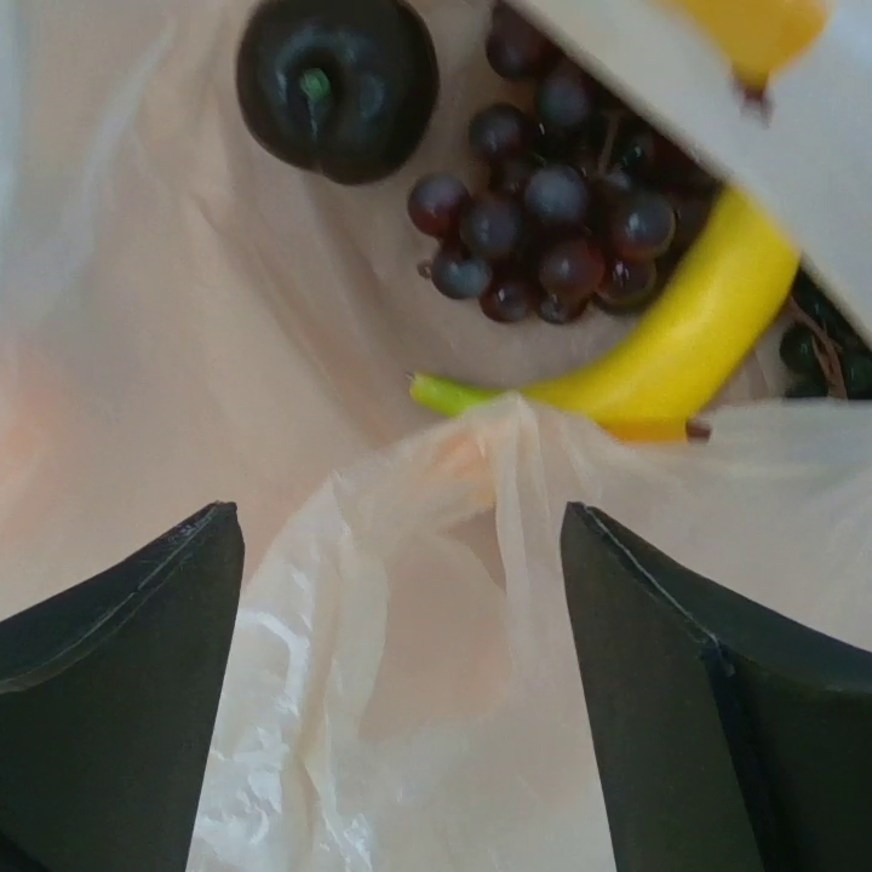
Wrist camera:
[INFO] the dark round fruit @ (338, 82) left-right relation to gripper: left
[INFO] the yellow banana @ (693, 319) lateral displacement: 9.4 cm right
[INFO] TCP to the yellow banana @ (693, 319) along tool axis: 10.6 cm
